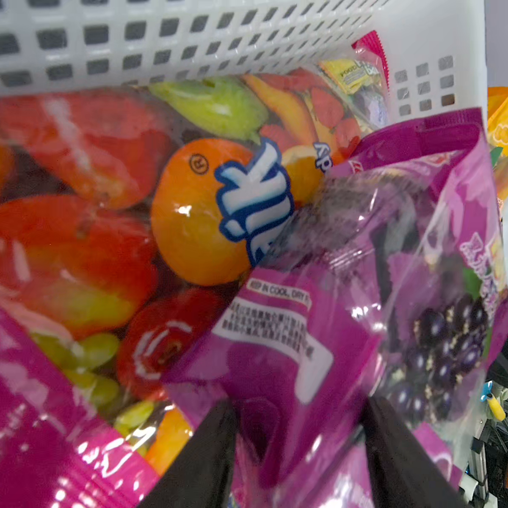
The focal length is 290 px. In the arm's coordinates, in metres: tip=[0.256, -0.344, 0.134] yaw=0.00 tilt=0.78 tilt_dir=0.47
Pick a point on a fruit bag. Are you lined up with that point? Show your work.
Fruit bag: pixel (371, 305)
Where the gripper would land if lowered vertically: (297, 412)
Gap right in the image ≈ 0.013 m
Gap up in the image ≈ 0.037 m
Image right, in the arm's axes = (cos(yaw), sin(yaw)) = (cos(0.00), sin(0.00)) = (1.000, 0.000)
Image up, in the arm's axes = (-sin(yaw), cos(yaw)) = (0.000, 1.000)
Move = gap right × image right + gap up × image up = 0.013 × (1.000, 0.000) + 0.037 × (0.000, 1.000) = (0.013, 0.037) m
Target = tip + move = (0.256, -0.344) + (0.013, 0.037) = (0.269, -0.307) m
Distance to move = √(0.013² + 0.037²) = 0.039 m
Lined up (within 0.02 m)? 0.039 ≥ 0.02, so no
